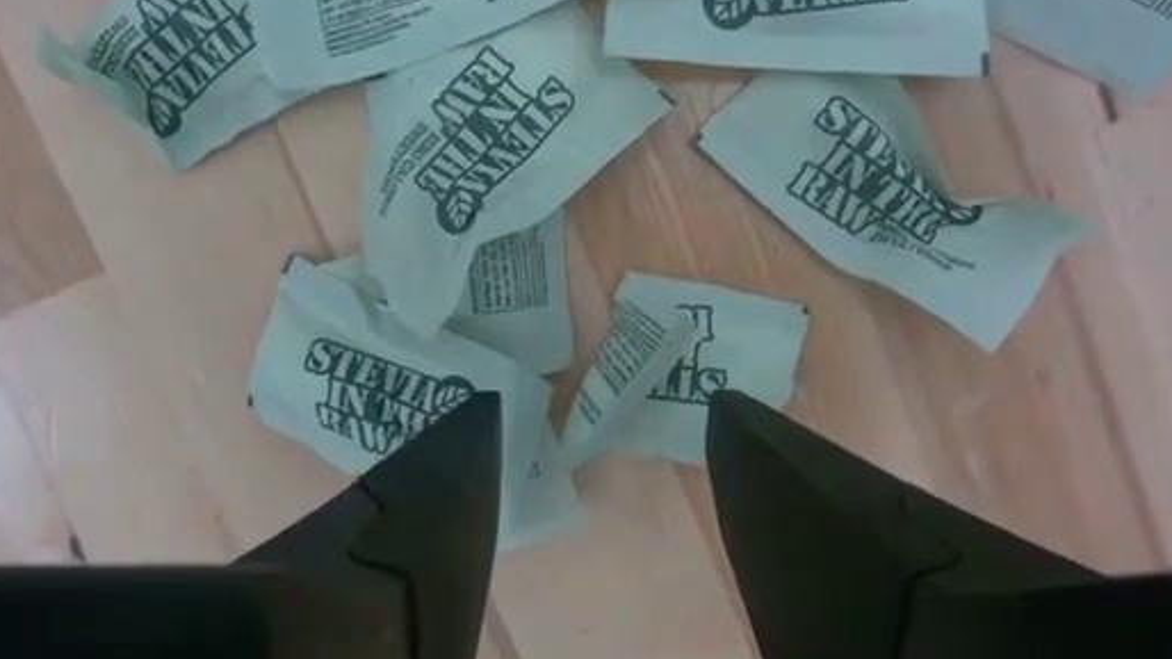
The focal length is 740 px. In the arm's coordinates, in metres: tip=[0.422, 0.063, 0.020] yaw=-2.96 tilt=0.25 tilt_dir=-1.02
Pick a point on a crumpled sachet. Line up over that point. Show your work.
Crumpled sachet: pixel (692, 361)
Going straight down, the gripper lands at: (607, 373)
Gap right in the image: about 0.016 m
Gap up in the image: about 0.002 m
Image right, in the arm's axes = (cos(yaw), sin(yaw)) = (cos(-2.96), sin(-2.96)) = (-0.984, -0.181)
Image up, in the arm's axes = (-sin(yaw), cos(yaw)) = (0.181, -0.984)
Move = gap right * image right + gap up * image up = 0.016 * (-0.984, -0.181) + 0.002 * (0.181, -0.984) = (-0.015, -0.005) m
Goal = tip + move = (0.422, 0.063) + (-0.015, -0.005) = (0.407, 0.058) m
Distance to move = sqrt((-0.015)^2 + (-0.005)^2) = 0.016 m
Lined up to begin with (within 0.02 m)? 0.016 < 0.02, so yes
